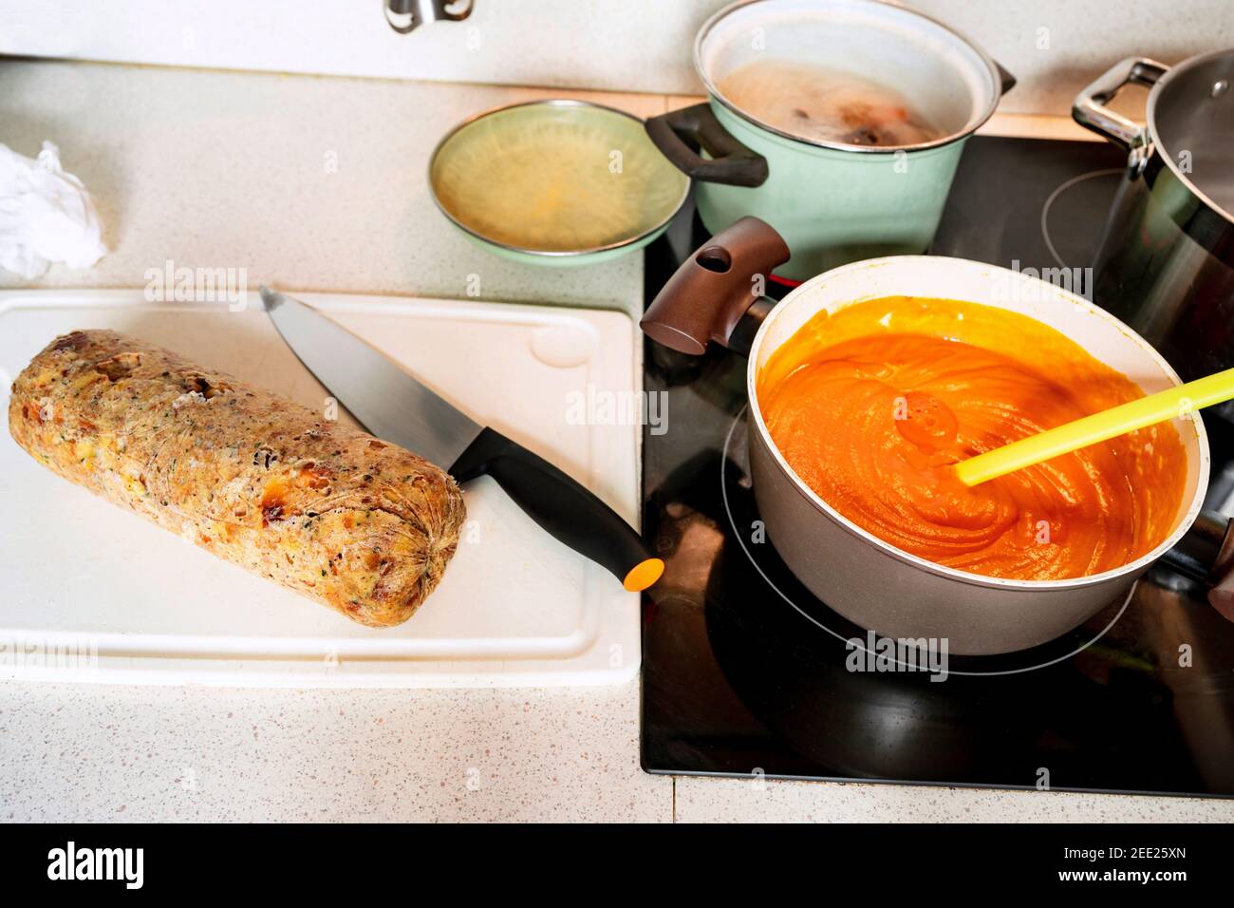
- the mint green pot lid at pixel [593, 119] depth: 102.9 cm.
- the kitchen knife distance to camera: 82.5 cm.
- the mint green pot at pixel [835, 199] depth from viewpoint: 87.2 cm.
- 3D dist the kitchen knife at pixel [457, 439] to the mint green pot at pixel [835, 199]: 30.1 cm.
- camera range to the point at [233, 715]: 73.8 cm.
